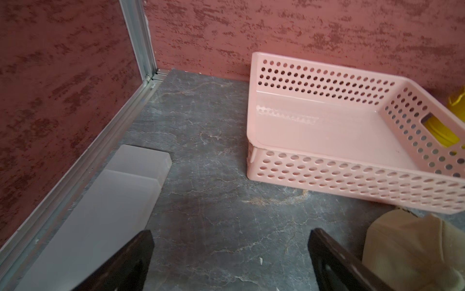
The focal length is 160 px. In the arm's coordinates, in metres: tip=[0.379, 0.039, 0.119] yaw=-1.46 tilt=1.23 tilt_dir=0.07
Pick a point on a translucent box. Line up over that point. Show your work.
Translucent box: pixel (105, 201)
Spot straight below the gripper: (219, 269)
Gap right in the picture ≈ -0.130 m
Gap up in the picture ≈ 0.054 m
Picture right, in the arm's axes = (cos(yaw), sin(yaw)) = (cos(-1.46), sin(-1.46)) = (0.111, -0.994)
Picture up, in the arm's axes = (-sin(yaw), cos(yaw)) = (0.994, 0.111)
Move = gap right × picture right + gap up × picture up = -0.130 × (0.111, -0.994) + 0.054 × (0.994, 0.111) = (0.039, 0.135) m
Target = tip + move = (0.379, 0.039) + (0.039, 0.135) = (0.418, 0.174) m
Distance to move = √(0.039² + 0.135²) = 0.141 m
Lined up before moving (within 0.02 m)? 0.141 ≥ 0.02, so no
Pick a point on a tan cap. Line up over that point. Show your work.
Tan cap: pixel (414, 251)
Spot straight below the gripper: (219, 269)
Gap right in the picture ≈ 0.167 m
Gap up in the picture ≈ 0.005 m
Picture right, in the arm's axes = (cos(yaw), sin(yaw)) = (cos(-1.46), sin(-1.46)) = (0.111, -0.994)
Picture up, in the arm's axes = (-sin(yaw), cos(yaw)) = (0.994, 0.111)
Move = gap right × picture right + gap up × picture up = 0.167 × (0.111, -0.994) + 0.005 × (0.994, 0.111) = (0.024, -0.165) m
Target = tip + move = (0.379, 0.039) + (0.024, -0.165) = (0.403, -0.126) m
Distance to move = √(0.024² + (-0.165)²) = 0.167 m
Lined up before moving (within 0.02 m)? 0.167 ≥ 0.02, so no
